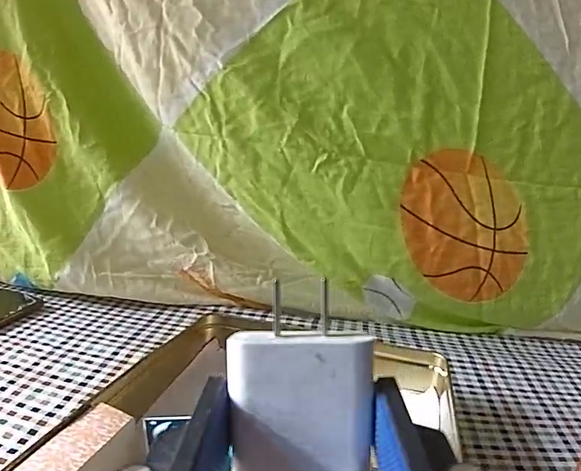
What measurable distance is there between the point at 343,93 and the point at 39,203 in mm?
344

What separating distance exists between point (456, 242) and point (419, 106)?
14.4cm

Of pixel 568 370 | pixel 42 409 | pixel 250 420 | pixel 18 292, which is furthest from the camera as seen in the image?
pixel 18 292

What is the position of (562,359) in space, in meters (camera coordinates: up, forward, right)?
(-0.137, 0.439, 0.312)

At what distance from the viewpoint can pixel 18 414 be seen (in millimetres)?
262

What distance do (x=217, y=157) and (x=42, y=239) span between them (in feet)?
0.708

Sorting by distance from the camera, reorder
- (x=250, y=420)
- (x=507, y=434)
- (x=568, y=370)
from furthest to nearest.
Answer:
(x=568, y=370) → (x=507, y=434) → (x=250, y=420)

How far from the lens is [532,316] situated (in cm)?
47.2

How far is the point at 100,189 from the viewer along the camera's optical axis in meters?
0.464

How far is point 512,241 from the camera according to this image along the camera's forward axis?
17.68 inches

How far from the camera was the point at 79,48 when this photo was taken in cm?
43.4

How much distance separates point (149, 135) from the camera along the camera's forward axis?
18.09 inches

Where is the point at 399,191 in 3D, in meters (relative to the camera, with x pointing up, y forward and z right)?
(0.045, 0.444, 0.108)

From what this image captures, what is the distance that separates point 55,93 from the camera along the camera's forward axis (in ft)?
1.420

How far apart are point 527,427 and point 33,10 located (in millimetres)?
647

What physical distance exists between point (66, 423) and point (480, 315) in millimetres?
432

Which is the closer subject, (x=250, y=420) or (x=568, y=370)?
(x=250, y=420)

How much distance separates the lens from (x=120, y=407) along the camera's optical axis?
9.46 inches

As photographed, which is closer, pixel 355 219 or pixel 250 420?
pixel 250 420

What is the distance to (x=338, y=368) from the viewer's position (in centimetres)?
10.6

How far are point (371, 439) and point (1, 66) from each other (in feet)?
1.744

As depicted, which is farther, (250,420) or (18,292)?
(18,292)

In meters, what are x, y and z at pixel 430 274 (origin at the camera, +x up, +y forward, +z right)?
(-0.040, 0.460, 0.147)
